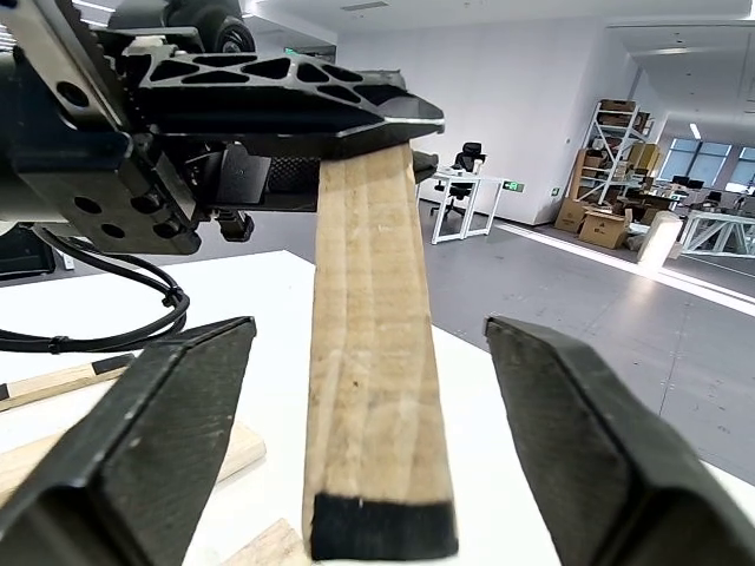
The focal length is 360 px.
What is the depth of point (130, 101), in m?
0.10
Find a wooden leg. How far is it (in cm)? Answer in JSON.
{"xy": [379, 494], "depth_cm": 6.7}
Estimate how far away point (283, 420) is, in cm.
34.3
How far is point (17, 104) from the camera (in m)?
0.09
